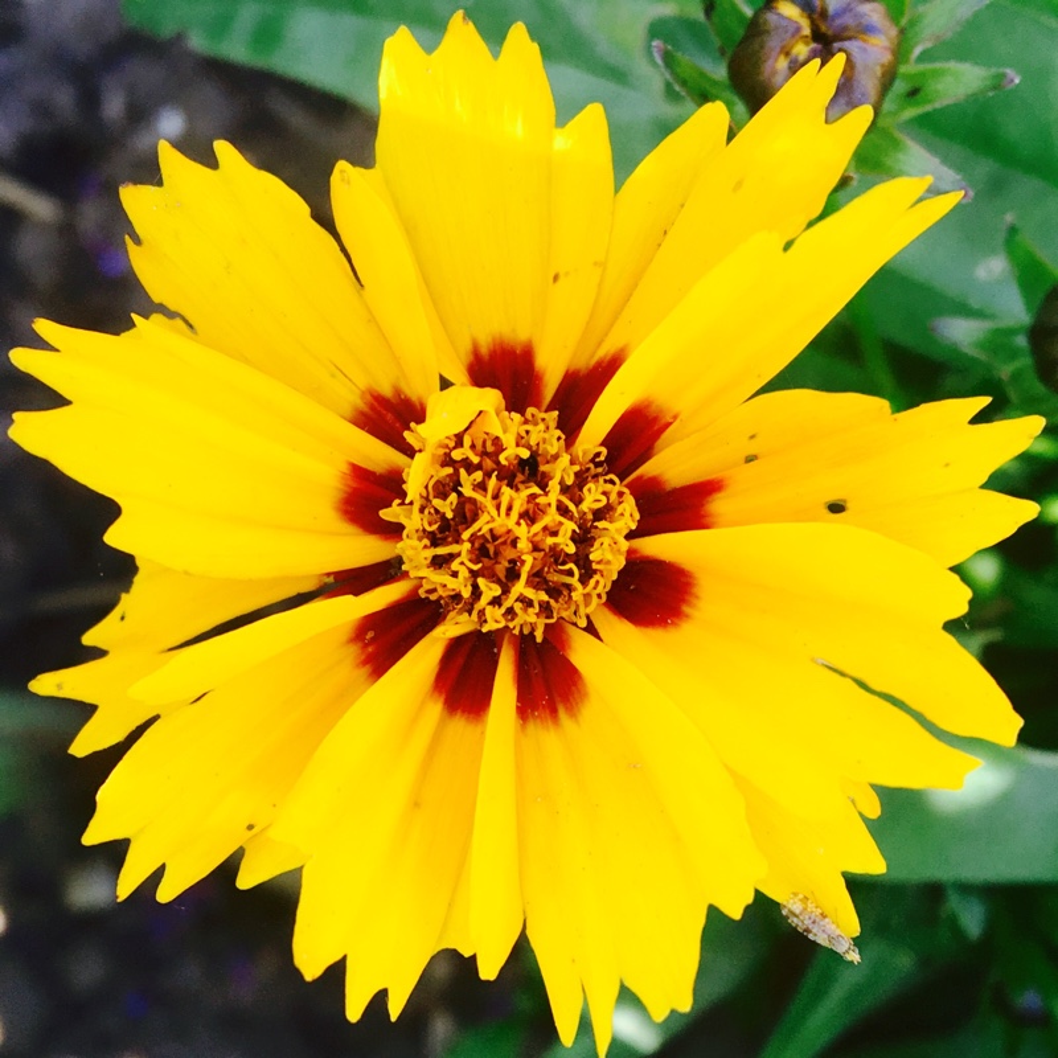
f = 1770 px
<question>Set the gripper width for the yellow petal @ (626, 845): how wide is it?</question>
<answer>1.1 centimeters</answer>
<question>Do you know how wide the flower center @ (512, 523) is?</question>
<answer>1.2 centimeters</answer>
<question>How far does the flower center @ (512, 523) lie from the point of view of this shot?</question>
<answer>9.1 centimeters</answer>
<question>How long is the yellow petal @ (626, 845) physically?</question>
<answer>2.0 centimeters</answer>
<question>For this image, determine the depth of the green leaf @ (940, 87).</question>
<answer>9.5 centimeters</answer>
